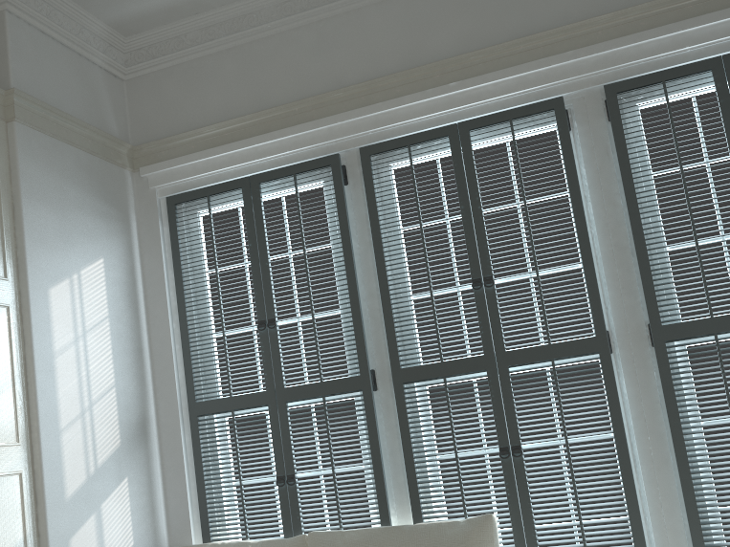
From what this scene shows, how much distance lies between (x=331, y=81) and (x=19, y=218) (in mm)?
1437

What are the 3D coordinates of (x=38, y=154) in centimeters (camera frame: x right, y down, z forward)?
(-130, -47, 339)

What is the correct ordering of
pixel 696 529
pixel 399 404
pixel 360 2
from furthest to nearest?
pixel 360 2, pixel 399 404, pixel 696 529

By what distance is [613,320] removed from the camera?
10.7ft

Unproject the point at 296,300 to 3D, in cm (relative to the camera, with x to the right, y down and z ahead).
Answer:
(-30, 12, 374)

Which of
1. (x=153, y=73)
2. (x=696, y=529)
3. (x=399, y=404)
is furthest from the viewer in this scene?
(x=153, y=73)

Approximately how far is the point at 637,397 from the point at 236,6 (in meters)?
2.43

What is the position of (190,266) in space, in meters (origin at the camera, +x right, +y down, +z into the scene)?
(-0.81, -0.03, 3.92)

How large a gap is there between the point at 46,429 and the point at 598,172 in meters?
2.33

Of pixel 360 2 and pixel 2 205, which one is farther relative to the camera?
pixel 360 2

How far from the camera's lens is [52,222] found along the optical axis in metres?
3.38

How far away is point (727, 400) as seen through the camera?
305 centimetres

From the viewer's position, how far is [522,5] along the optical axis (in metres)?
3.54

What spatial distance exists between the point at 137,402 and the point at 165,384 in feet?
0.59

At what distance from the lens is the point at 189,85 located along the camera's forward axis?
4.01m

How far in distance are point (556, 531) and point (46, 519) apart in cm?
188

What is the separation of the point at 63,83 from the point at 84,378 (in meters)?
1.28

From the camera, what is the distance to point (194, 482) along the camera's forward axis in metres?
3.74

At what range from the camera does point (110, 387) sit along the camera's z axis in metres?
3.52

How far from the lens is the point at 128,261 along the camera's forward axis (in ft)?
12.6

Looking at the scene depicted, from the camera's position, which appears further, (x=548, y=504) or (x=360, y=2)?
(x=360, y=2)

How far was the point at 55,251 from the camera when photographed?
336 centimetres
